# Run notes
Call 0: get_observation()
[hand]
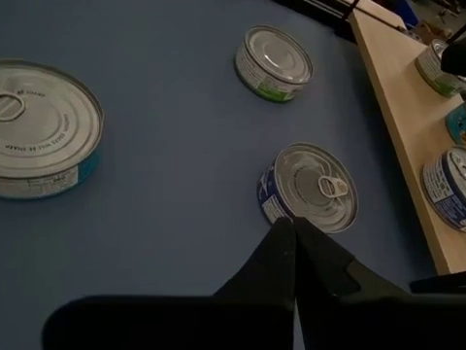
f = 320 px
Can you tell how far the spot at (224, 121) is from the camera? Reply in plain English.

29.8 cm from the camera.

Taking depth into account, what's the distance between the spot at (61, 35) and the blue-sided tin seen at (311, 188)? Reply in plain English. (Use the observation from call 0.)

Around 24.5 cm, point to point.

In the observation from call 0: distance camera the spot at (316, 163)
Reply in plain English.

The depth is 27.7 cm.

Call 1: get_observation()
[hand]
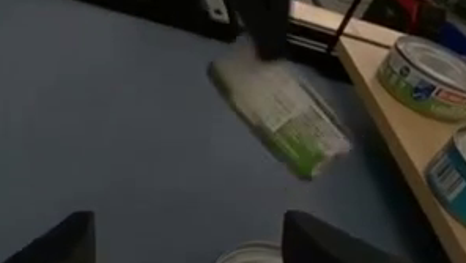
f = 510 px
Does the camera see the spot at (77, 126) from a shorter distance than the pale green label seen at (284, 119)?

No.

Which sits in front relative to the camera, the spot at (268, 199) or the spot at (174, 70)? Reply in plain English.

The spot at (268, 199) is closer.

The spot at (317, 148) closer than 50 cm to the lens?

Yes.

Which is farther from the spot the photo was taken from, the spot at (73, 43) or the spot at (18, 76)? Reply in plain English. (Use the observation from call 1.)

The more distant is the spot at (73, 43).

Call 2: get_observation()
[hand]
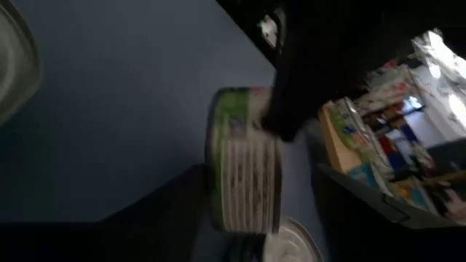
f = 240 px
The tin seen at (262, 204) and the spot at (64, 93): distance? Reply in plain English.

Close to 11.4 cm.

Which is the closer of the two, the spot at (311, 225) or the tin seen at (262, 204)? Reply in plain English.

The tin seen at (262, 204) is the nearer one.

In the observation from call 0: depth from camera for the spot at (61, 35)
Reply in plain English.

27.3 cm, roughly.

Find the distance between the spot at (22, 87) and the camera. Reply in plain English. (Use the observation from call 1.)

The spot at (22, 87) sits about 34.6 cm away.

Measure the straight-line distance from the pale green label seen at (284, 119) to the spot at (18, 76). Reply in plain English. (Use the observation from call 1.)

About 21.2 cm, straight-line.

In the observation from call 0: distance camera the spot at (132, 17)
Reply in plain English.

About 31.8 cm from the camera.

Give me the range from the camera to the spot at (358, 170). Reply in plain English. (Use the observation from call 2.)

Somewhere near 29.4 cm.

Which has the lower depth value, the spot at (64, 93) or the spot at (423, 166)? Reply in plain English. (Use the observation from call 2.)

It's the spot at (64, 93).

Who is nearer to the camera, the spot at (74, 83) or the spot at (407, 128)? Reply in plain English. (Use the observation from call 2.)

Going with the spot at (74, 83).

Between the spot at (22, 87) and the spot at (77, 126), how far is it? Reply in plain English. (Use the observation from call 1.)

My estimate is 5.3 cm.

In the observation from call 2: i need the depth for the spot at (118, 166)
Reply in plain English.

12.7 cm.

